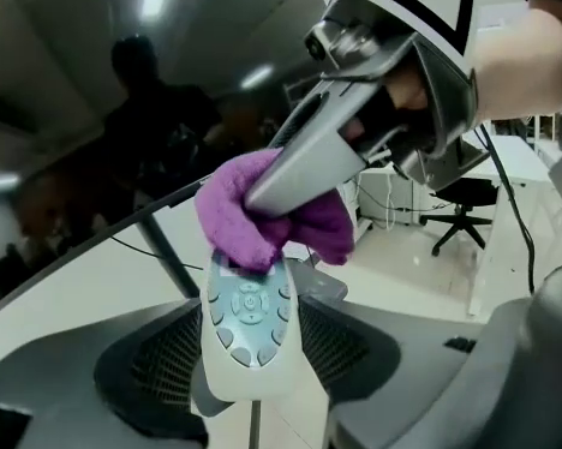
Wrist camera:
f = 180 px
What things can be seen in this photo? Remote control, purple cloth, another gripper, dark screen, office chair, white desks
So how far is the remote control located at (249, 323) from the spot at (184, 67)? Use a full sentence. The distance from the remote control located at (249, 323) to the spot at (184, 67) is 35.5 centimeters.
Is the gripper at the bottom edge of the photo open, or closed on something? Closed on a remote control
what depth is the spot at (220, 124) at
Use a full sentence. The camera is separated from the spot at (220, 124) by 27.3 centimeters.
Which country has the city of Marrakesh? Morocco
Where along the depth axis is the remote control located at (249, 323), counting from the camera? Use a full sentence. Judging by eye, the remote control located at (249, 323) is 8.2 centimeters from the camera.
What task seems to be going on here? A remote control seems to be getting wiped with a purple cloth.
